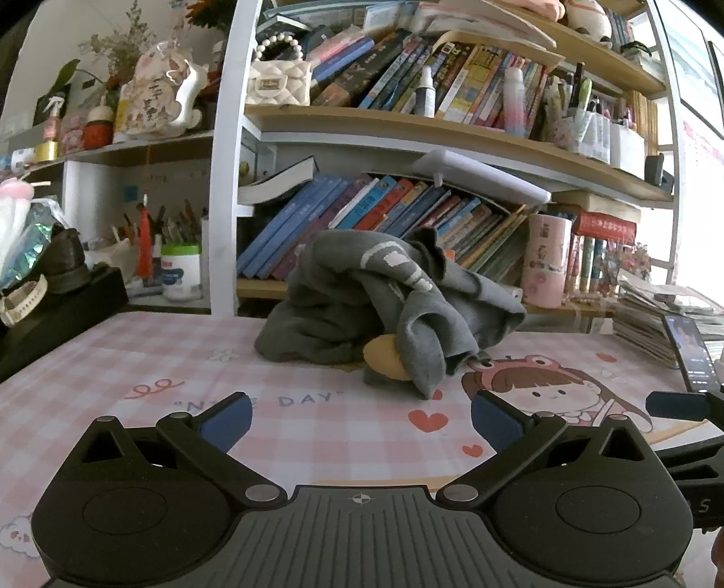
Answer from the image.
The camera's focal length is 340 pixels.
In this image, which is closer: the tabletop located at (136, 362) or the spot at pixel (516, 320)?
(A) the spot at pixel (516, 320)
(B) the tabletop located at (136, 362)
(B)

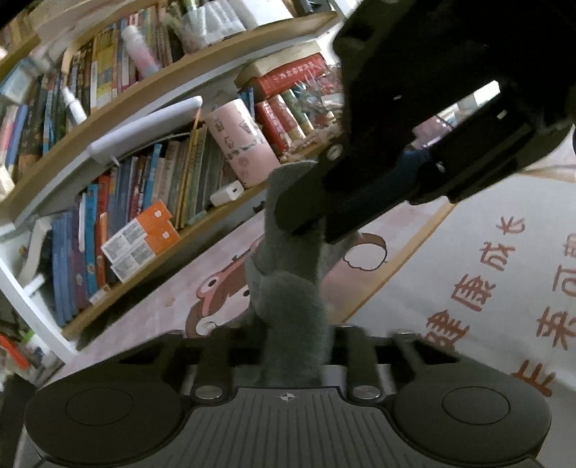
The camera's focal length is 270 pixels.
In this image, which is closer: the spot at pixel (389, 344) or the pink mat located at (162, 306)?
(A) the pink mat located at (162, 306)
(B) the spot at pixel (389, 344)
(B)

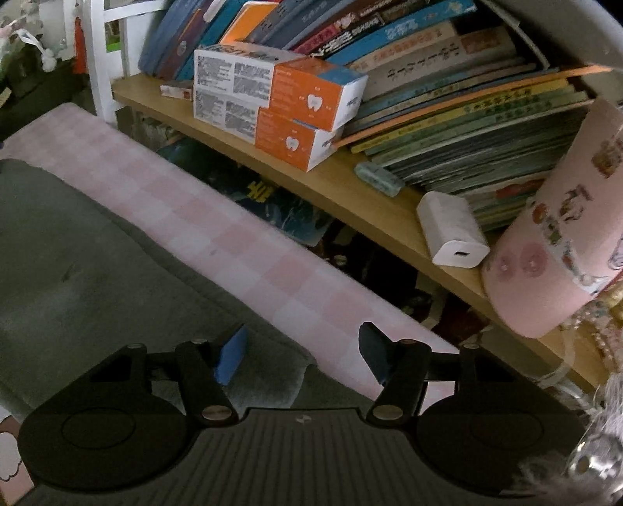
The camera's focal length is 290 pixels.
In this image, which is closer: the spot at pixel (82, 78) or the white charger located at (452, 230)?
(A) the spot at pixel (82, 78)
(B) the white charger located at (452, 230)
(B)

